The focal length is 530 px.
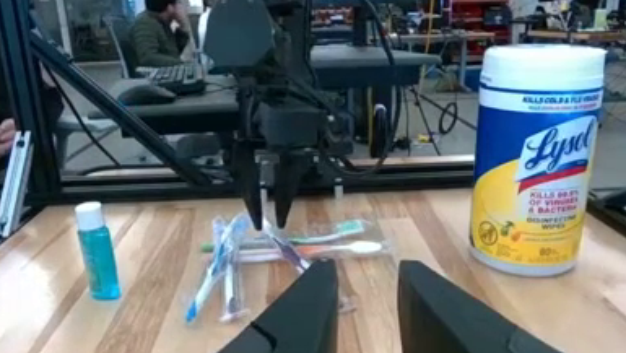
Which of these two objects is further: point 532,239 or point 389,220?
point 389,220

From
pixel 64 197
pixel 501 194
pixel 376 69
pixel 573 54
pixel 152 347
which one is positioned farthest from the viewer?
pixel 376 69

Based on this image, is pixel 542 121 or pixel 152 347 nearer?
pixel 152 347

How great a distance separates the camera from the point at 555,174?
47.4cm

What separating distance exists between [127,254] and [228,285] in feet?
0.526

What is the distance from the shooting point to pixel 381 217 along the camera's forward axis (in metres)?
0.670

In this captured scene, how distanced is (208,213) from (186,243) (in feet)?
0.300

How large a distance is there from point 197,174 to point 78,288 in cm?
27.6

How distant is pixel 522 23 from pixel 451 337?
217.92 inches

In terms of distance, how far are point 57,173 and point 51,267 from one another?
0.233 m

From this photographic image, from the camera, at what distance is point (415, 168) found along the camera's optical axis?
82.3 cm

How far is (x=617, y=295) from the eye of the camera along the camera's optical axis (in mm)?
473

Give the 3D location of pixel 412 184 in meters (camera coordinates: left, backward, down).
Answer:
(-0.146, -0.776, 0.012)

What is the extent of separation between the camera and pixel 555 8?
5.080 m

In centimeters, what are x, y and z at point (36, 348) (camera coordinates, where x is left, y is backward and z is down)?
(22.2, -42.0, 13.9)

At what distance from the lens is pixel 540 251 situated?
49.6 cm

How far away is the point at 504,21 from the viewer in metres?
4.978

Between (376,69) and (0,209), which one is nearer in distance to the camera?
(0,209)

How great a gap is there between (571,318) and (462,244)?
16.3 cm

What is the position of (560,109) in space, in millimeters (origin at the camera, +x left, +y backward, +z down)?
(-215, -458, -58)

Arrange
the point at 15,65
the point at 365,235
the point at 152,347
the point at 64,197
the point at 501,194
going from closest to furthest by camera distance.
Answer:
the point at 152,347
the point at 501,194
the point at 365,235
the point at 15,65
the point at 64,197

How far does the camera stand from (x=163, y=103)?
3.862ft

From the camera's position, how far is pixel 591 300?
465 mm
